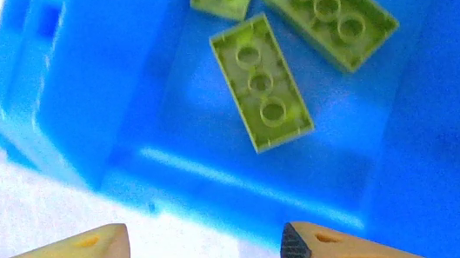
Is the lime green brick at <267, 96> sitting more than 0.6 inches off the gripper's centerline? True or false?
True.

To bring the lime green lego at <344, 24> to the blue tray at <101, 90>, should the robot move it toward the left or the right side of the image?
Left.

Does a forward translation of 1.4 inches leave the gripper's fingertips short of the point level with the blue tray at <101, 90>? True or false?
True.

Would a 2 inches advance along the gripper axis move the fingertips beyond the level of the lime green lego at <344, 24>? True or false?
False.

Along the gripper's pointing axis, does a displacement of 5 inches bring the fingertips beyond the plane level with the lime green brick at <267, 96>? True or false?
True.

